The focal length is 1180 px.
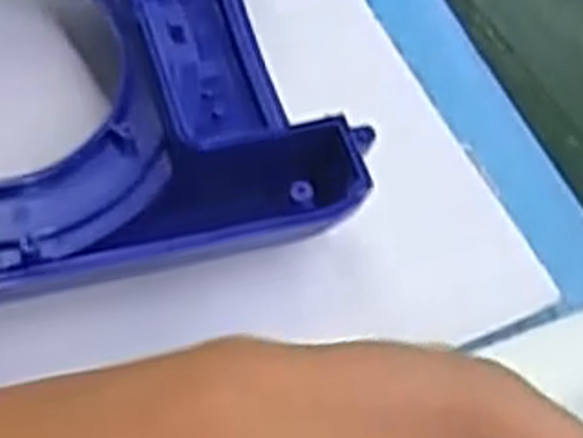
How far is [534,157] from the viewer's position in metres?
0.436

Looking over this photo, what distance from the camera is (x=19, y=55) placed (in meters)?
0.455

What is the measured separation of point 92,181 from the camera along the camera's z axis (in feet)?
1.225

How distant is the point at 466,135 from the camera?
44.8 centimetres

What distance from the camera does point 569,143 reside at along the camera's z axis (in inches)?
18.07

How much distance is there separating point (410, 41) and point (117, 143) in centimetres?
14.3

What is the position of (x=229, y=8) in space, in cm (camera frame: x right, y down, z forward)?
(-2.4, -8.2, 45.7)

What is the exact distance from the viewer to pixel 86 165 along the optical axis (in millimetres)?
373

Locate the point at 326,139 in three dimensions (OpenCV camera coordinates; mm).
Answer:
(11, -25, 377)

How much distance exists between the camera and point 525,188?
0.436 metres

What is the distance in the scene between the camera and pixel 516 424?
22.1 centimetres

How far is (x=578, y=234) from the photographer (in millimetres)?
428

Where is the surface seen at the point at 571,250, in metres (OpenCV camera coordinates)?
(0.096, 0.011, 0.426)
